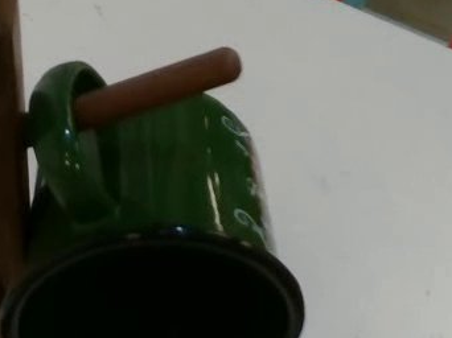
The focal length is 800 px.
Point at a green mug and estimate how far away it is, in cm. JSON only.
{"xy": [163, 289], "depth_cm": 27.8}
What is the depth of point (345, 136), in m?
0.623
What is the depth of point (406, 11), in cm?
156.4
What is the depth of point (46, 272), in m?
0.220
